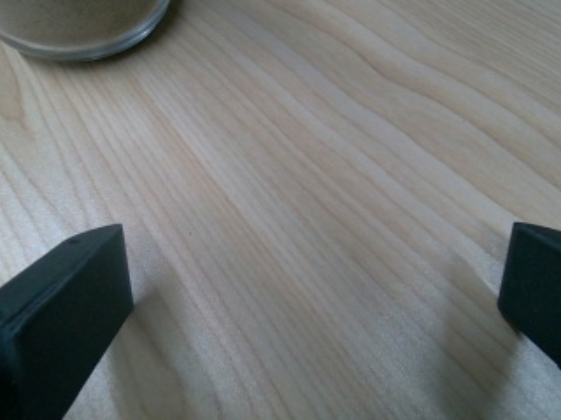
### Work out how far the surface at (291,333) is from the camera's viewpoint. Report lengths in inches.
~4.1 in

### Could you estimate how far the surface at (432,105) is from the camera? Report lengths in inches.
~5.6 in

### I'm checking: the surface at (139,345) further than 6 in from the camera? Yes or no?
no

